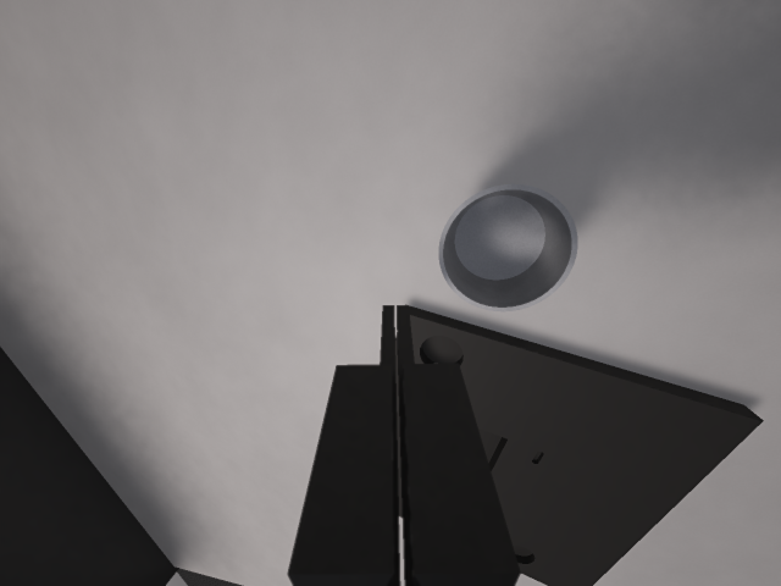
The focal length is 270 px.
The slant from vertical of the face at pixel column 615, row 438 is 90°.
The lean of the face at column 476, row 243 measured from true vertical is 90°.
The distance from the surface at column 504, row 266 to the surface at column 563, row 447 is 0.125m.
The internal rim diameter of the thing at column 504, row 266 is 0.050m.
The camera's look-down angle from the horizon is 63°.
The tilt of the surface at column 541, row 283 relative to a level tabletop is 87°.
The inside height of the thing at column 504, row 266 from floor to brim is 0.033m.
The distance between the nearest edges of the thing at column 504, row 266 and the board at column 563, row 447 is 0.031m.
